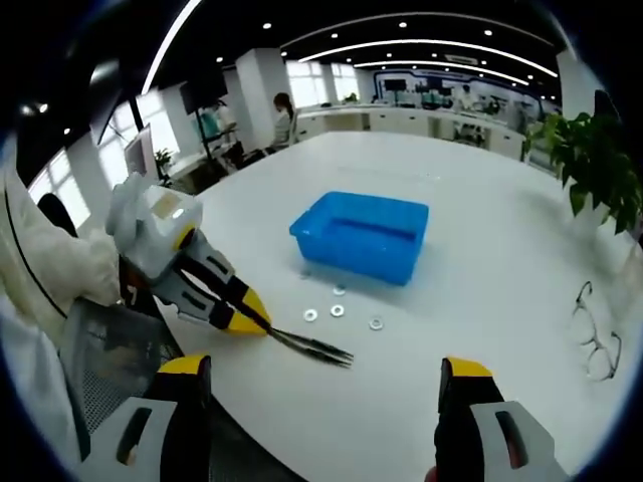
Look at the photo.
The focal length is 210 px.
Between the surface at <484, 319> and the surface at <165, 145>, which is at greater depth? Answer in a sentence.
Between the surface at <484, 319> and the surface at <165, 145>, the one lying at greater depth is the surface at <165, 145>.
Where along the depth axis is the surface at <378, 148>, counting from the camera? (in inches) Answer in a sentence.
The distance from the camera to the surface at <378, 148> is 27.6 inches.
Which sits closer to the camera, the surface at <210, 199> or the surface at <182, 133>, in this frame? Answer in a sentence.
Measured from the camera, the closer of the surface at <210, 199> and the surface at <182, 133> is the surface at <210, 199>.
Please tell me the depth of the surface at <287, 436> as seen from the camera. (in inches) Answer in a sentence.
From where the picture was taken, the surface at <287, 436> is about 5.5 inches away.
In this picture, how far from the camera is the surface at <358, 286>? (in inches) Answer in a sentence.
From the viewpoint of this photo, the surface at <358, 286> is 10.1 inches away.
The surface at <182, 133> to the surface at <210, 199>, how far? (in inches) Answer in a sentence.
The surface at <210, 199> lies at a distance from the surface at <182, 133> of about 161.0 inches.
